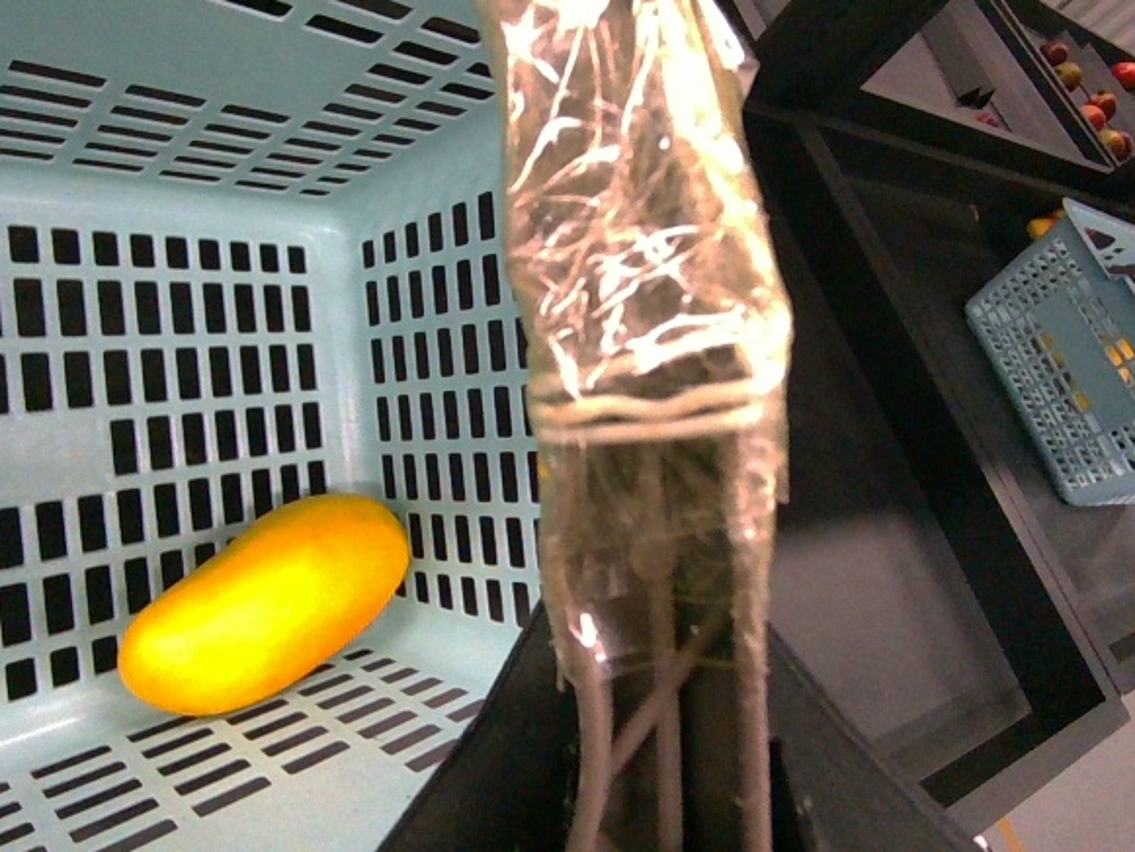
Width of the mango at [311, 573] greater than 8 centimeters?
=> nope
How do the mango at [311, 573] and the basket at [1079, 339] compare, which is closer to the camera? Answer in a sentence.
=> Measured from the camera, the closer of the mango at [311, 573] and the basket at [1079, 339] is the mango.
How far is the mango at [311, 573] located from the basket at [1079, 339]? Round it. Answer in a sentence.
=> The Euclidean distance from the mango at [311, 573] to the basket at [1079, 339] measures 132 centimeters.
